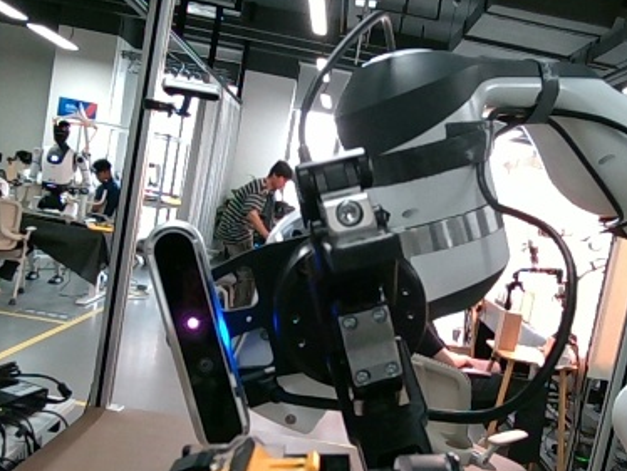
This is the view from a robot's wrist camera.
the spot at column 378, row 196 distance to camera:
39cm
depth to the spot at column 228, row 344:
29cm
farther item, the spot at column 622, row 188 vs the spot at column 138, row 460:
The spot at column 138, row 460
